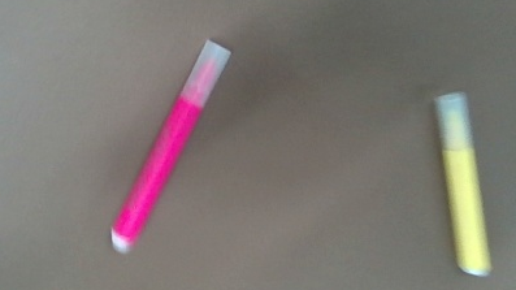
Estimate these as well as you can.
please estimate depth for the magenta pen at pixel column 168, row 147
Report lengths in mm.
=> About 308 mm
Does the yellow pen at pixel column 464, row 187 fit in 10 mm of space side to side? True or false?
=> False
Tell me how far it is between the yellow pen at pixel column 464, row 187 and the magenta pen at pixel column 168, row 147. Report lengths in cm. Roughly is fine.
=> About 20 cm
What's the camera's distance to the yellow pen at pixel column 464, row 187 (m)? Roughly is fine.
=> About 0.34 m
